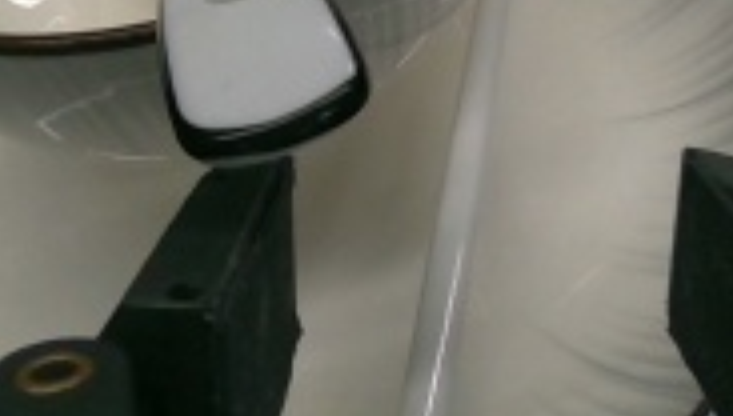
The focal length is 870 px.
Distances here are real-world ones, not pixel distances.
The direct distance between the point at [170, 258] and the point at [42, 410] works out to 1.8 centimeters.
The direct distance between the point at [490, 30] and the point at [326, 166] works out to 4.2 centimeters.
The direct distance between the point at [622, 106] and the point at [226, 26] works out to 9.9 centimeters.
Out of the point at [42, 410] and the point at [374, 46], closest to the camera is the point at [42, 410].
